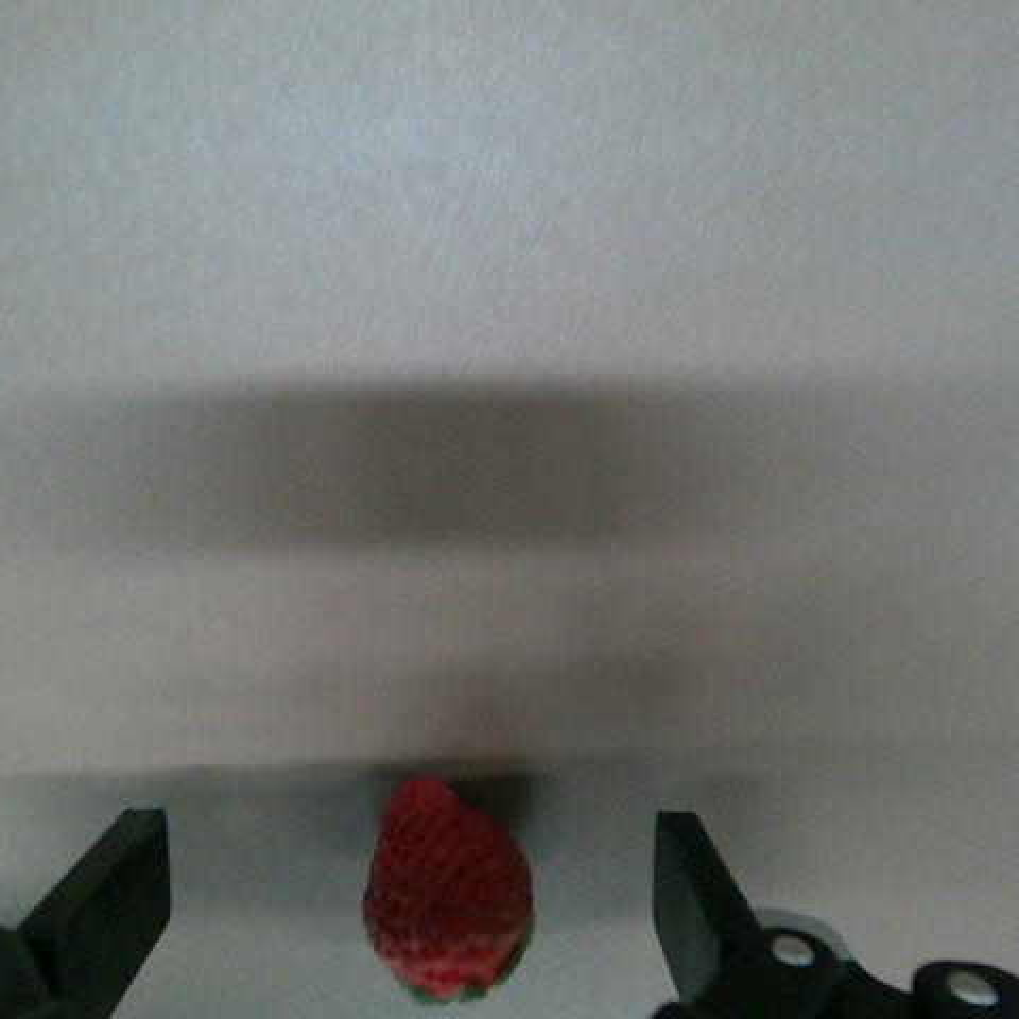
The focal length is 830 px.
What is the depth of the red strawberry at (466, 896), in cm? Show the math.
True size ≈ 3.0 cm
Edge pixels: (369, 872), (532, 913)
Size in the image = √((532 - 369)² + (913 - 872)²) = 168 px
Depth = focal length · true size / size in the image = 830 · 3.0 / 168 = 14.8 cm
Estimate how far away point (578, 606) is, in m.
0.15
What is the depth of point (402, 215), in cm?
13.5
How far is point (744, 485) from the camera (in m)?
0.15
